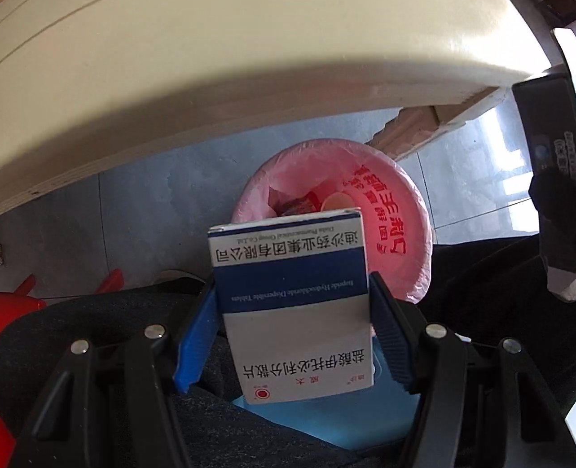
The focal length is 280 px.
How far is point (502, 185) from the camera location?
0.659 metres

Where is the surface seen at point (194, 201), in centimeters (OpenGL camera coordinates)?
(-20.6, 6.9, -57.8)

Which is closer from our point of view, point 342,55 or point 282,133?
point 342,55

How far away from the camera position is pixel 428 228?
0.334m

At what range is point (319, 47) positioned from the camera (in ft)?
0.425

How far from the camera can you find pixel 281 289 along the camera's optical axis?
0.105 m

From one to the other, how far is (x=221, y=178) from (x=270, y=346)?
524 mm

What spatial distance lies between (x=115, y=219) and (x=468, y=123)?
3.287 ft

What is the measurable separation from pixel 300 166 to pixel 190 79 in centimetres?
24.5

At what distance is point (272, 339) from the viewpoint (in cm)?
10.8

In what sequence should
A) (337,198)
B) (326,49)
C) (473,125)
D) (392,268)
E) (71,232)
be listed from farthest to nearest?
(473,125), (71,232), (337,198), (392,268), (326,49)

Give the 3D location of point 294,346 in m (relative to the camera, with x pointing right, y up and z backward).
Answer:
(0.003, -0.047, -0.108)

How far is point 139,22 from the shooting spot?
11.9cm

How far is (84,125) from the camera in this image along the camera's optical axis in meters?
0.119

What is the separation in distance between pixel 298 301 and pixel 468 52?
0.705 feet

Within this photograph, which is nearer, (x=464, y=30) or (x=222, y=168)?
(x=464, y=30)

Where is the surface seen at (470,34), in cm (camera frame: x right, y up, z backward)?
(15.1, 16.1, -14.5)

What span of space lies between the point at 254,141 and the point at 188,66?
1.597 ft

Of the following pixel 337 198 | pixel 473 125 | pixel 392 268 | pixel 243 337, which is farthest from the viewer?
pixel 473 125

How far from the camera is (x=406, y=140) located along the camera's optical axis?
429 mm

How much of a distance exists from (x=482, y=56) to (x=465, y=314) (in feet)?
1.140

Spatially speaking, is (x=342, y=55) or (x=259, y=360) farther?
(x=342, y=55)

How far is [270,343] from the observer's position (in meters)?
0.108
